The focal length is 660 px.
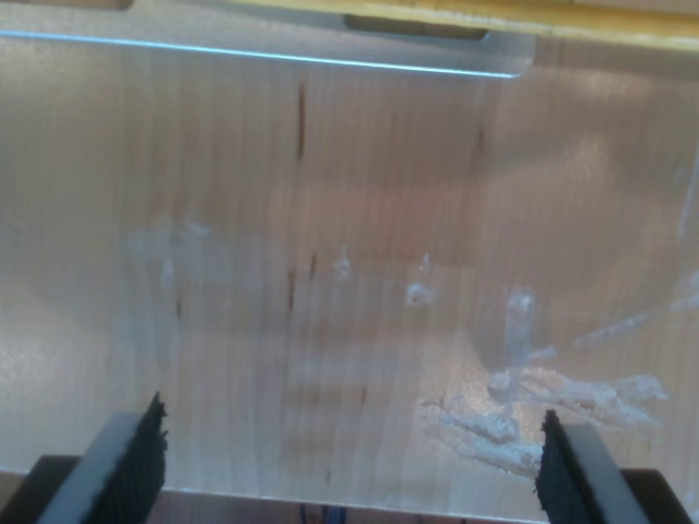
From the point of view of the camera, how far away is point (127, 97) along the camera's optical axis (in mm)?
149

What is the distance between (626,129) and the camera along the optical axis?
150mm

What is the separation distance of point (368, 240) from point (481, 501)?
7.4 cm

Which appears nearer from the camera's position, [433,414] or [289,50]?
[289,50]

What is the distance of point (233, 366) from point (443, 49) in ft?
0.293

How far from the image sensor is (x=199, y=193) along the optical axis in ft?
0.506

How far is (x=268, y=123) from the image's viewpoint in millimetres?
150

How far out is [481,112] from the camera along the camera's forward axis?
0.487 feet

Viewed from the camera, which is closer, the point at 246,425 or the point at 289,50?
the point at 289,50

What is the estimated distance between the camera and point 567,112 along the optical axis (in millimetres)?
149

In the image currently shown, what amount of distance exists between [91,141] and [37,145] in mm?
12

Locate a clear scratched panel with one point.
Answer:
(329, 274)

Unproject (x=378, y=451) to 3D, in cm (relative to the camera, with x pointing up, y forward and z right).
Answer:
(-4.9, 16.9, 0.5)

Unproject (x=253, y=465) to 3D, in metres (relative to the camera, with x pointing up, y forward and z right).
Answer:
(-0.053, 0.171, -0.026)

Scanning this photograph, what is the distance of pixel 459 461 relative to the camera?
6.66 inches

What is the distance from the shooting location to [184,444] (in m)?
0.170

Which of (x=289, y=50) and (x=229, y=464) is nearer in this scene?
(x=289, y=50)

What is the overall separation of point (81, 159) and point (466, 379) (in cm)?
10.5
